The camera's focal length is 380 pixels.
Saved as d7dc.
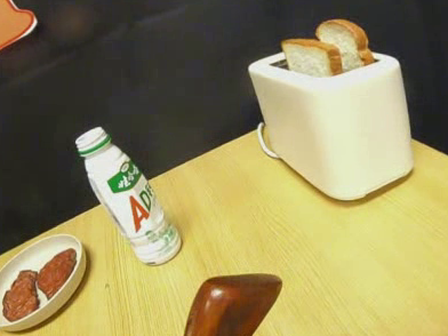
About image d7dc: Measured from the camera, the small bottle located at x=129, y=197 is thirty-eight centimetres away.
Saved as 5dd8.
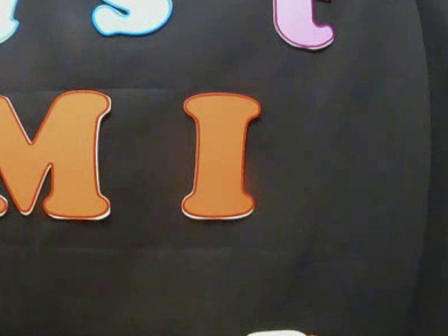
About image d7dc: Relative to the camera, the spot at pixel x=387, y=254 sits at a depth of thirty-one centimetres.
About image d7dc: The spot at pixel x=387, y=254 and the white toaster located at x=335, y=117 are sixteen centimetres apart.
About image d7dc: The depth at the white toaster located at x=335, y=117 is thirty-four centimetres.
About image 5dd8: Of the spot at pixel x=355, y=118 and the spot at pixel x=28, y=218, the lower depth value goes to the spot at pixel x=28, y=218.
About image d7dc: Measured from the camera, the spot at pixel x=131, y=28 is sixty-one centimetres away.
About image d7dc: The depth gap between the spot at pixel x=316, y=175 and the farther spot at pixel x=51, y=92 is twenty centimetres.
